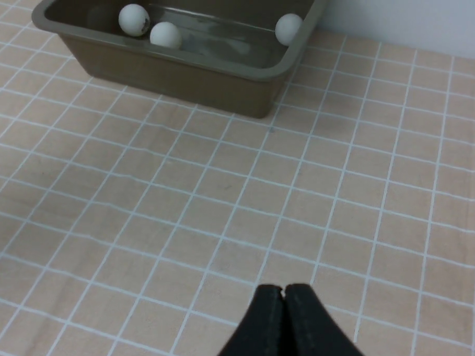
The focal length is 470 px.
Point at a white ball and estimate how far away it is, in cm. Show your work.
Location: (133, 16)
Edge pixels: (118, 20), (149, 20)
Span in pixels = 149 - 118 = 31 px
True span: about 4.1 cm
Distance = focal length * true span / span in pixels = 470 * 4.1 / 31 = 62.2 cm
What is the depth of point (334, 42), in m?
0.652
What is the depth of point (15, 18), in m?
0.683
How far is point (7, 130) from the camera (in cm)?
54.9
